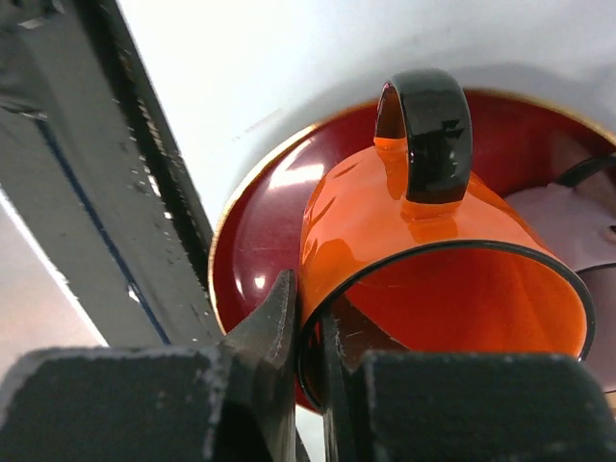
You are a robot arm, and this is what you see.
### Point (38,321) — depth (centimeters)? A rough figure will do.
35 centimeters

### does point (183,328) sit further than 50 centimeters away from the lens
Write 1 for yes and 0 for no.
0

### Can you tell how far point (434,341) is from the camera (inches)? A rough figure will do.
6 inches

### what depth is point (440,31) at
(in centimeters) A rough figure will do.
19 centimeters

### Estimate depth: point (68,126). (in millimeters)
245 millimeters

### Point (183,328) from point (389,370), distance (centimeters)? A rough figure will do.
33 centimeters

